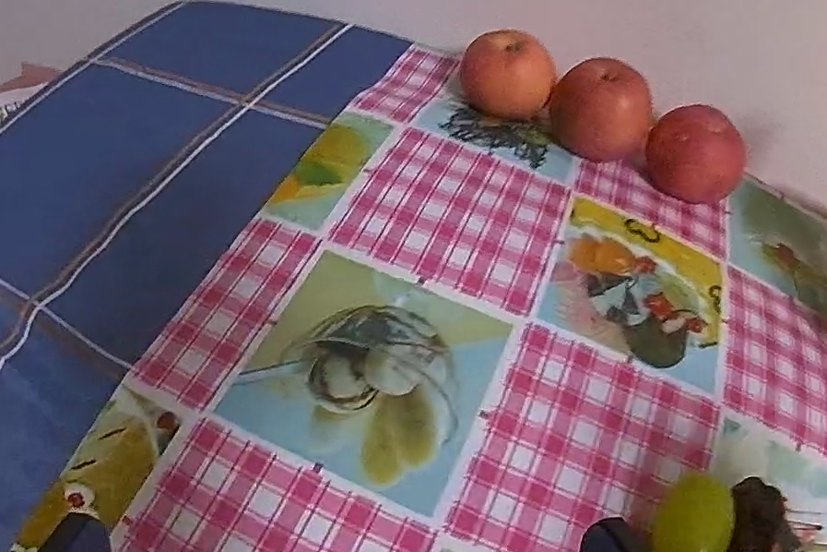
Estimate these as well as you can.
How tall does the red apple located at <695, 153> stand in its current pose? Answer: 5.9 centimeters.
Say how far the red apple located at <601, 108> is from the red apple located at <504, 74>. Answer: 7.2 centimeters.
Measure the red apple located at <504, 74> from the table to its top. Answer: 5.6 centimeters.
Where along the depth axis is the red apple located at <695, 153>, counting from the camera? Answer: 31.2 centimeters.
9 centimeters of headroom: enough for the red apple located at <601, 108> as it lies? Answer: Yes.
